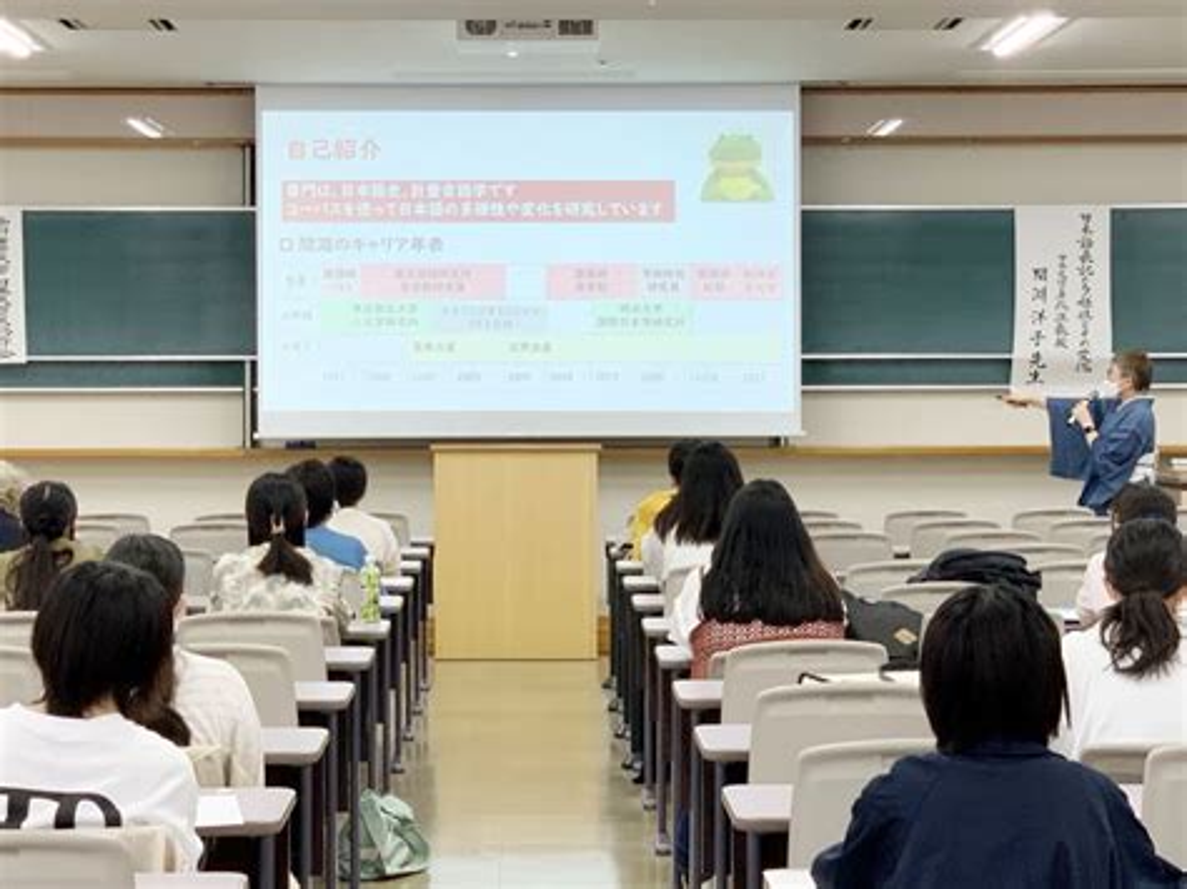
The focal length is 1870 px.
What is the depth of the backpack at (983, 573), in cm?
531.2
